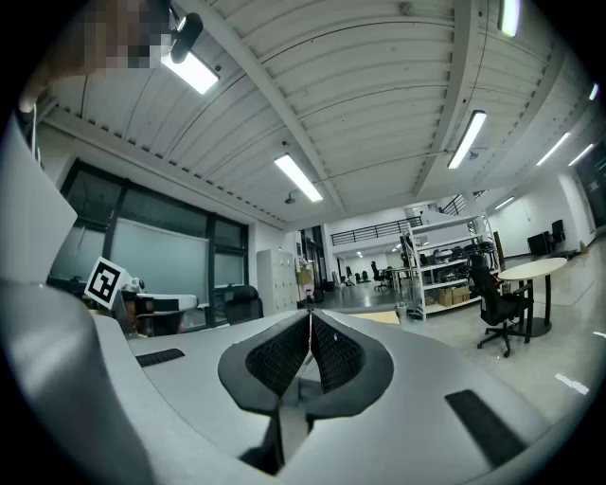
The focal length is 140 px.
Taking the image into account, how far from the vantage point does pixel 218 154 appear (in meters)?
1.63

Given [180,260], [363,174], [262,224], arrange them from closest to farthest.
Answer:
[180,260] → [363,174] → [262,224]

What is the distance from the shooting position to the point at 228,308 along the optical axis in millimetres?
1165

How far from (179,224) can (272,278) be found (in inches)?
80.38

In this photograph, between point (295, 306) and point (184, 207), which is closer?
point (184, 207)

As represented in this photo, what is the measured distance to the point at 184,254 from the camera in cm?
198.6

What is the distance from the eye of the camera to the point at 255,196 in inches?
110.55

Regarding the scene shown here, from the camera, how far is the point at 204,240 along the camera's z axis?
2.35 m

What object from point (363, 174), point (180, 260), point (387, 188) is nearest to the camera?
point (180, 260)

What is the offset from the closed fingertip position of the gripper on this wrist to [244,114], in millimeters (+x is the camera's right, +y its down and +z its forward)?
(-708, -1443, 1062)

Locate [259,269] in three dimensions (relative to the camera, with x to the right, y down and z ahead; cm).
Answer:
(-110.0, 60.5, 298.5)

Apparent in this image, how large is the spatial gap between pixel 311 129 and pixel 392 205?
276.4 centimetres

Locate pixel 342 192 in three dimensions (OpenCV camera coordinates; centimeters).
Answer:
(71.0, -109.4, 306.3)

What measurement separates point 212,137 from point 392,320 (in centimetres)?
271.8

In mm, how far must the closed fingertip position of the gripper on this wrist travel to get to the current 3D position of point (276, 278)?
2971

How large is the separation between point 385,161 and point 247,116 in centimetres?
216.5

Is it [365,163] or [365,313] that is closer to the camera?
[365,163]

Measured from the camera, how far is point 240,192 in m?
2.60

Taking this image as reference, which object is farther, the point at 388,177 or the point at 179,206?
the point at 388,177

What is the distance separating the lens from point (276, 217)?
13.017ft

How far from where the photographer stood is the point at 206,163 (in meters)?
1.71

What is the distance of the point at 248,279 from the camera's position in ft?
10.05

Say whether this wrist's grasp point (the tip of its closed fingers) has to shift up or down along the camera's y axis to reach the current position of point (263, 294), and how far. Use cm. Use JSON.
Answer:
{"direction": "down", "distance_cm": 104.8}

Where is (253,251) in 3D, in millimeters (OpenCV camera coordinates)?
(-1318, 226, 3160)

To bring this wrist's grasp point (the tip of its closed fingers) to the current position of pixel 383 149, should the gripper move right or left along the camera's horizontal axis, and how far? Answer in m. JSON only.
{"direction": "right", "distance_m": 1.140}

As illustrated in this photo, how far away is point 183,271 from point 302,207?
113.57 inches

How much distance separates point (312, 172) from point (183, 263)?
2728 millimetres
